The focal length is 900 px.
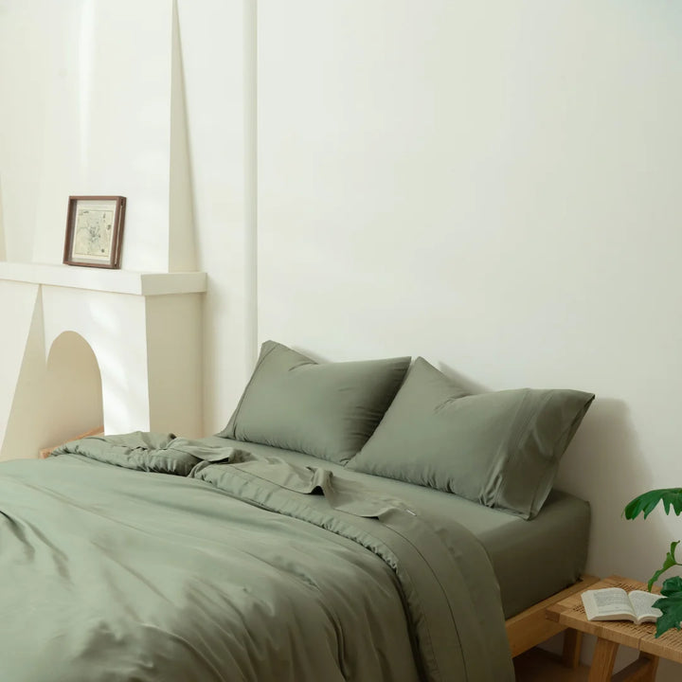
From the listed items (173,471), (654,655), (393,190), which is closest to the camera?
(654,655)

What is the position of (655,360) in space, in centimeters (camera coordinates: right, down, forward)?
(103, 6, 293)

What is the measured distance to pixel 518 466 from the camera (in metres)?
2.91

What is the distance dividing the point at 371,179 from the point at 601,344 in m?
1.23

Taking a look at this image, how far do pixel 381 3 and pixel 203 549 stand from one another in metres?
2.35

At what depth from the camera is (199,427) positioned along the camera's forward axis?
468 cm

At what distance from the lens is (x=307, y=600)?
7.14 ft

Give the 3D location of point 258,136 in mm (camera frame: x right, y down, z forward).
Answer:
(-386, -952, 4184)

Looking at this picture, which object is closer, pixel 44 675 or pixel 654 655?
pixel 44 675

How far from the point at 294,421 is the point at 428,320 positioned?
0.67 meters

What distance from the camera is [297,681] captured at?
2.06 metres

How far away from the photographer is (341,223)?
3.88 metres

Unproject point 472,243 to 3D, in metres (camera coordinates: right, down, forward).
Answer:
(0.50, -0.37, 3.41)

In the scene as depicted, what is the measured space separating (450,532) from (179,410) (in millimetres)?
2301

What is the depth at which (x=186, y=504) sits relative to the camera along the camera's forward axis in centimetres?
274

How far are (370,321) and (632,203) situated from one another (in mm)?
1243

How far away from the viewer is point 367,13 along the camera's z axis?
3674 millimetres

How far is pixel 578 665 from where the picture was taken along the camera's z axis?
3.12 meters

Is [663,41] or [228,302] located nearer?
[663,41]

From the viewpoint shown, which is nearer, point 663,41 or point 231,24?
point 663,41

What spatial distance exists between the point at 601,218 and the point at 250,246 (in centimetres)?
182

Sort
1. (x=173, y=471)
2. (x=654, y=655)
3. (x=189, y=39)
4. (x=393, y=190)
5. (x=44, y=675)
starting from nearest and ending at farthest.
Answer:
(x=44, y=675) → (x=654, y=655) → (x=173, y=471) → (x=393, y=190) → (x=189, y=39)

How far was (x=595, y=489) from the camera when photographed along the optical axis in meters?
3.12
